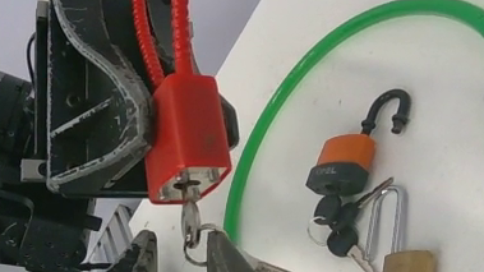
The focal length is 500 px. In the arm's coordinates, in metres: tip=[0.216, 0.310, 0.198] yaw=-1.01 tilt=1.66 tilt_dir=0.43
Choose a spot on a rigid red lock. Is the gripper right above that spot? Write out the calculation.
Rigid red lock: pixel (189, 155)
Where the gripper would land: (183, 242)
Gap right in the image ≈ 0.023 m
Gap up in the image ≈ 0.009 m
Image right, in the arm's axes = (cos(yaw), sin(yaw)) = (cos(-1.01), sin(-1.01)) = (0.532, -0.847)
Image up, in the arm's axes = (-sin(yaw), cos(yaw)) = (0.847, 0.532)
Move = gap right * image right + gap up * image up = 0.023 * (0.532, -0.847) + 0.009 * (0.847, 0.532) = (0.020, -0.015) m
New position = tip + move = (0.216, 0.310) + (0.020, -0.015) = (0.236, 0.295) m
Length of the move = sqrt(0.020^2 + (-0.015)^2) = 0.025 m
Lined up (within 0.02 m)? 0.025 >= 0.02, so no
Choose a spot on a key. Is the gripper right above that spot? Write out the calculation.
Key: pixel (342, 243)
Where the gripper would land: (183, 242)
Gap right in the image ≈ -0.059 m, ignoring height (the point only appears right of the landing spot because of the viewpoint)
Gap up in the image ≈ 0.129 m
Image right, in the arm's axes = (cos(yaw), sin(yaw)) = (cos(-1.01), sin(-1.01)) = (0.532, -0.847)
Image up, in the arm's axes = (-sin(yaw), cos(yaw)) = (0.847, 0.532)
Move = gap right * image right + gap up * image up = -0.059 * (0.532, -0.847) + 0.129 * (0.847, 0.532) = (0.078, 0.119) m
New position = tip + move = (0.216, 0.310) + (0.078, 0.119) = (0.294, 0.429) m
Length of the move = sqrt(0.078^2 + 0.119^2) = 0.142 m
Lined up (within 0.02 m)? 0.142 >= 0.02, so no
